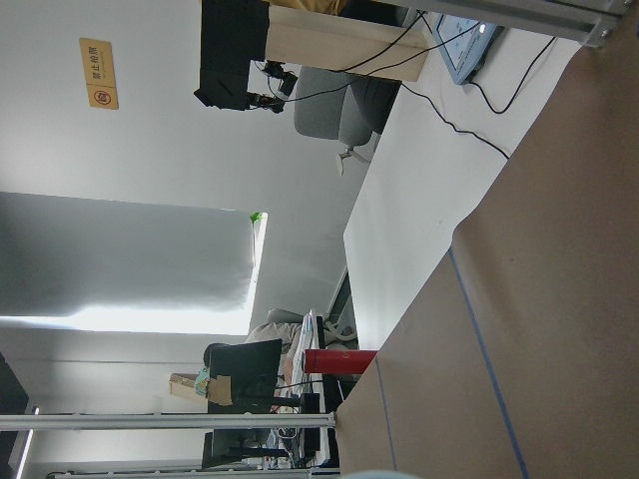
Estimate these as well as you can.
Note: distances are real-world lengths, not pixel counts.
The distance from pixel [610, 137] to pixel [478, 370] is 35.5cm.
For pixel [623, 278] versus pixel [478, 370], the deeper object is pixel [478, 370].
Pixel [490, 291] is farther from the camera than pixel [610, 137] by 18.0cm.
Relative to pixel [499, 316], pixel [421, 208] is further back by 49.9cm.
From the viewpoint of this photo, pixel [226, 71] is 113.8cm away.
